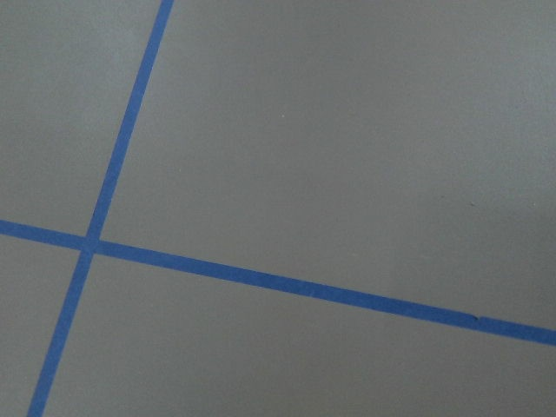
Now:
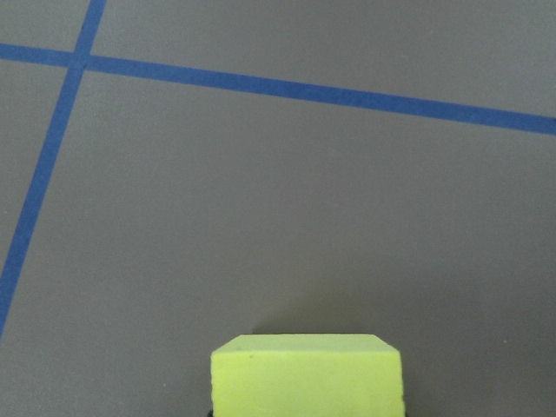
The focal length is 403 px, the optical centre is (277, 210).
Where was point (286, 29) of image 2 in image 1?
[288, 198]
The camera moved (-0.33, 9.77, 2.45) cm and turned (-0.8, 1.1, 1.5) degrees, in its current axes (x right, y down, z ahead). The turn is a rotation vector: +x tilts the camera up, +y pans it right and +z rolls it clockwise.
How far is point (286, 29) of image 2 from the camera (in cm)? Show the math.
Match in image 1: (288, 198)
Lens distortion: small
Without the rotation = (288, 198) rotated by (0.8, -1.1, -1.5) degrees = (280, 192)
Disparity in y = 192 - 29 = 163 px
Pixels from centre = 192 - 210 = -18 px
Depth = (focal length * move down - pixels from centre * move ahead) / disparity = (403 * 9.77 - (-18) * 2.45) / 163 = (3937.31 - (-44.1)) / 163 = 3981.41 / 163 = 24.4 cm
